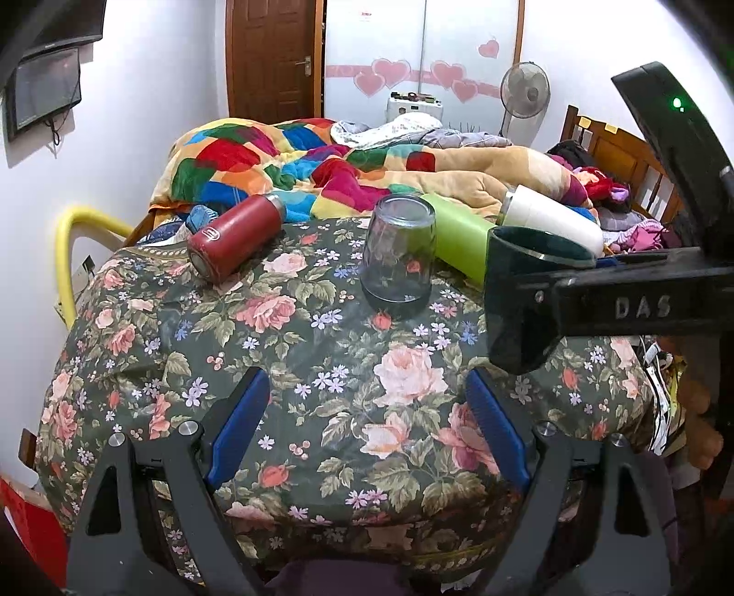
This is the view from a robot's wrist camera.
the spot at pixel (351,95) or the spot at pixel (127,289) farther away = The spot at pixel (351,95)
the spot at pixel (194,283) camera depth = 0.276 m
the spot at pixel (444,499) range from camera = 0.150 m
